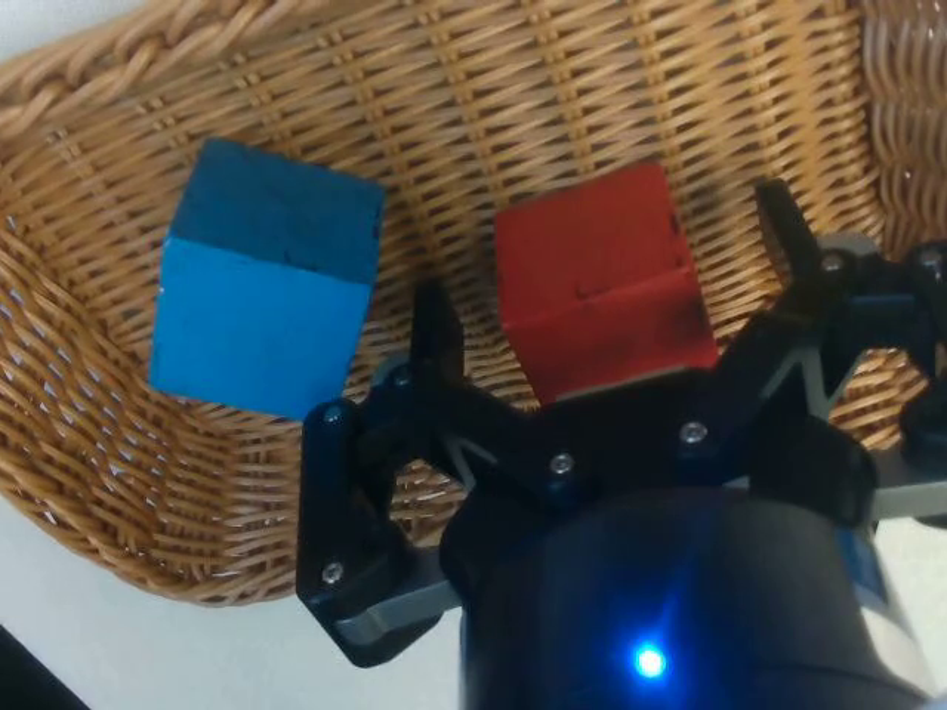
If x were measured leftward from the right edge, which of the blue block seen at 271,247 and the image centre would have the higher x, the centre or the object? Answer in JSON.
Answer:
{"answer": "the object"}
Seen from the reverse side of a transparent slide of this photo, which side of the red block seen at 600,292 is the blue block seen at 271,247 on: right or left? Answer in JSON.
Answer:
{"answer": "right"}
